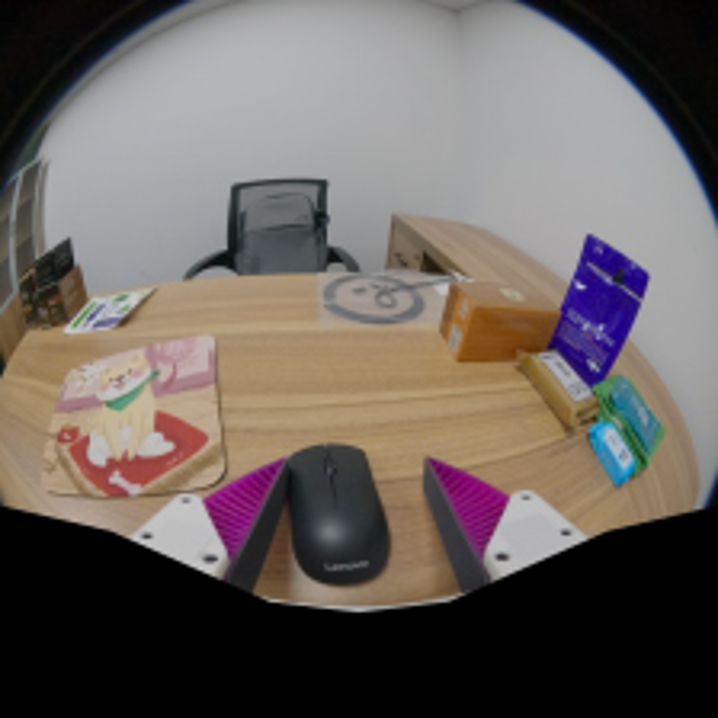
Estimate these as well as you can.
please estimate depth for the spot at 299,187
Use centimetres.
100 cm or so.
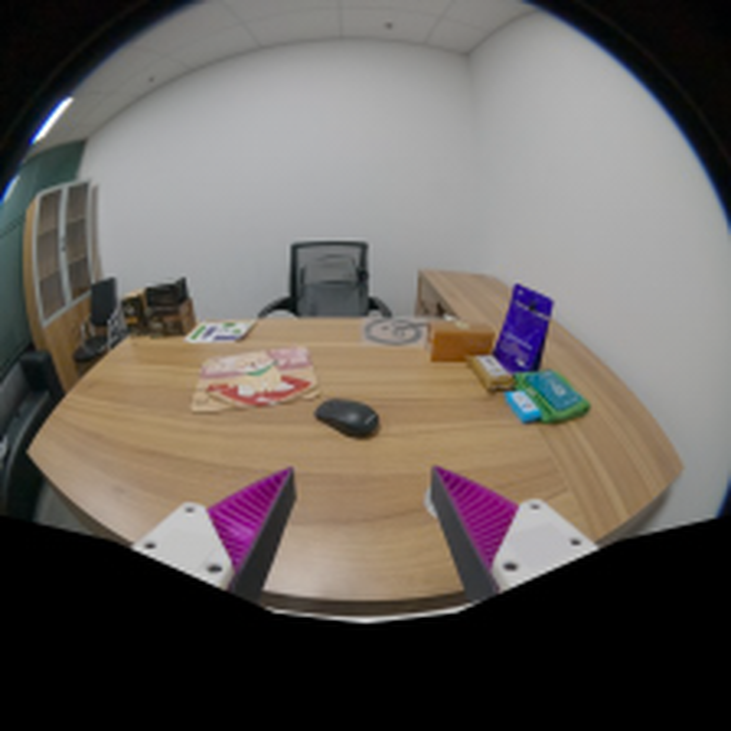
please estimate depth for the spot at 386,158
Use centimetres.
150 cm or so.
